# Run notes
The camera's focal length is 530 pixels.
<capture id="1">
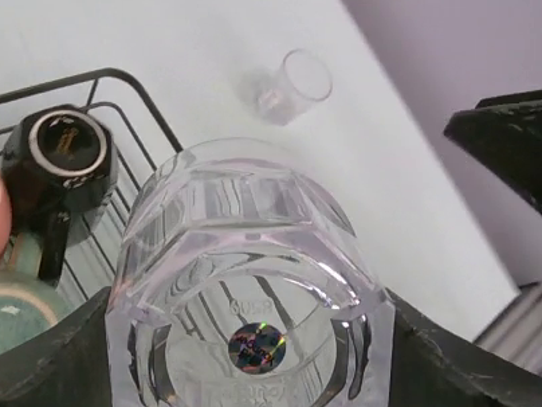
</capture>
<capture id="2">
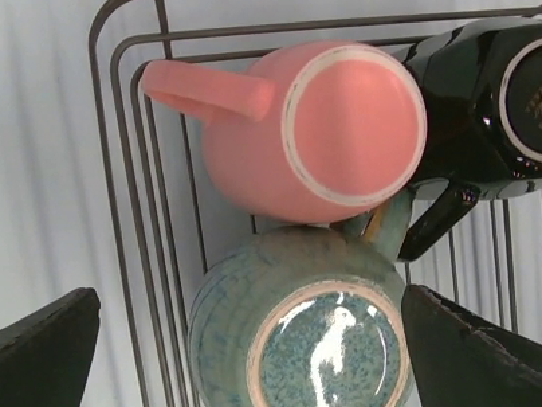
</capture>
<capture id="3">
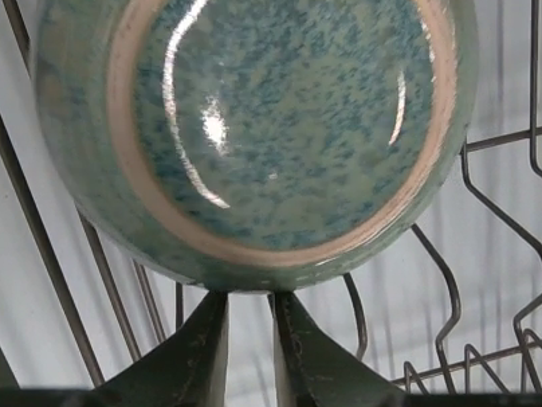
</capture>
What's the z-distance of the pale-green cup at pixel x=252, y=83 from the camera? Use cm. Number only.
10.3
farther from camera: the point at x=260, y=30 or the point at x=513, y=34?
point at x=513, y=34
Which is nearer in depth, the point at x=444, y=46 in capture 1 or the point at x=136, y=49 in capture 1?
point at x=136, y=49 in capture 1
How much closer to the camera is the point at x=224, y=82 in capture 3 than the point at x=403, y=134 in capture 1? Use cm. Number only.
63.2
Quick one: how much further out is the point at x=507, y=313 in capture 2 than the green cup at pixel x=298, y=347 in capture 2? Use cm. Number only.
14.4
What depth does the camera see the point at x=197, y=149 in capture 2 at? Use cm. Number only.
29.8
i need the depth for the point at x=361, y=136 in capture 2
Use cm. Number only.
19.3
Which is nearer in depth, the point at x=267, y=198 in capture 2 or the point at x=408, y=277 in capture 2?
point at x=267, y=198 in capture 2
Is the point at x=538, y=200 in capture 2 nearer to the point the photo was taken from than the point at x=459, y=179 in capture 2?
Nope.
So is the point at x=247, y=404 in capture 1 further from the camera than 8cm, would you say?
Yep.
